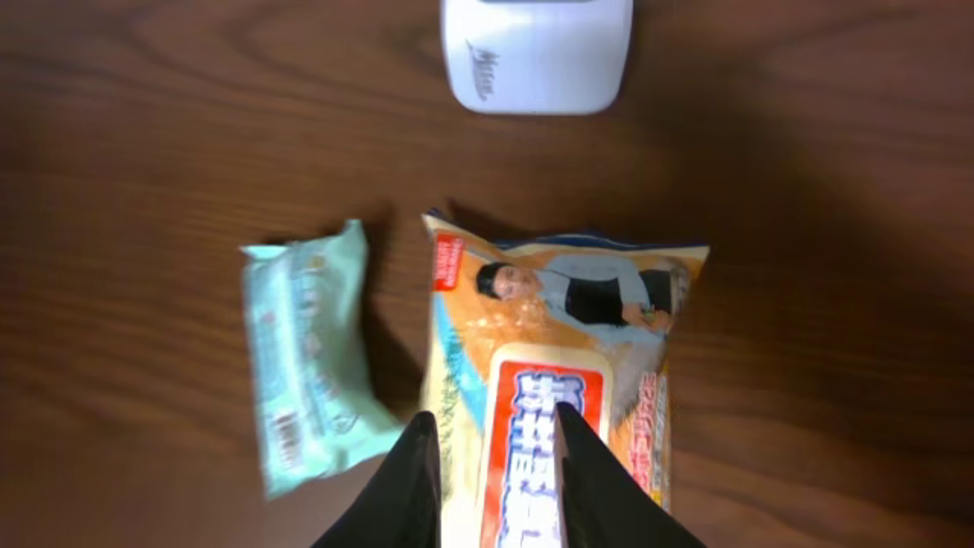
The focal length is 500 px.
Is the gripper going to be short of the snack bag seen at (556, 306) even after moving 0.04 meters in the direction it points?
Answer:
Yes
Determine whether the packet seen at (326, 426) is positioned to the right of the gripper in the frame.
Answer:
No
Looking at the image, does the snack bag seen at (556, 306) sit to the right of the end effector?
Answer:
Yes
